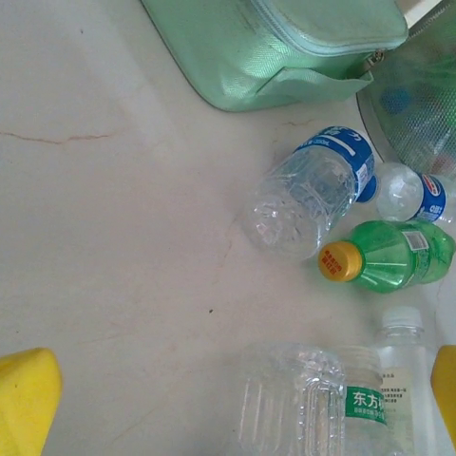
Input: Moving forward 20 cm along where it's aimed, does the hand stay short of the yellow cap?
Output: no
Input: What two moves in the plane normal to the approach direction would put the TCP in line with the green label at (364, 403) in centimeters?
Output: Just 7.7 cm to the right and 12.9 cm down.
Input: What is the depth gap between the gripper fingertips and the green label at (364, 403), along the approach direction only in centimeters?
Output: Around 9.4 cm forward.
Input: Relative to the gripper, how far over to the left or right is the yellow-capped green bottle in centimeters?
Output: About 11.1 cm to the right.
Input: Moving forward 12 cm along where it's aimed, does the hand stay short of the yellow-capped green bottle?
Output: yes
